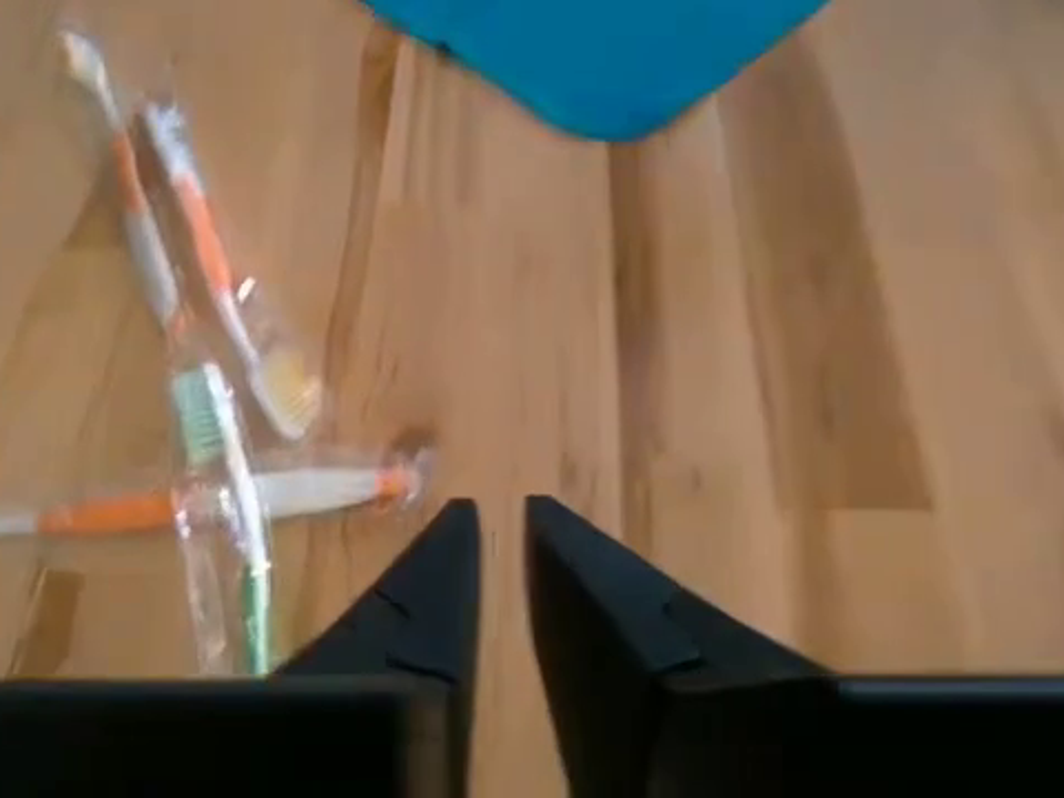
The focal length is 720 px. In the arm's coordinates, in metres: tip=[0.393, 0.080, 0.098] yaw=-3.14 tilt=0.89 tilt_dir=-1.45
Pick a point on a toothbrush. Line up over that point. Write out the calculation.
Toothbrush: pixel (287, 389)
Spot straight below the gripper: (535, 652)
Offset right in the image ≈ -0.077 m
Offset up in the image ≈ 0.084 m
Image right, in the arm's axes = (cos(yaw), sin(yaw)) = (cos(-3.14), sin(-3.14)) = (-1.000, -0.002)
Image up, in the arm's axes = (-sin(yaw), cos(yaw)) = (0.002, -1.000)
Move = offset right * image right + offset up * image up = -0.077 * (-1.000, -0.002) + 0.084 * (0.002, -1.000) = (0.077, -0.084) m
Goal = tip + move = (0.393, 0.080) + (0.077, -0.084) = (0.470, -0.004) m
Distance to move = sqrt(0.077^2 + (-0.084)^2) = 0.114 m
Lined up to begin with (within 0.02 m)? 0.114 >= 0.02, so no
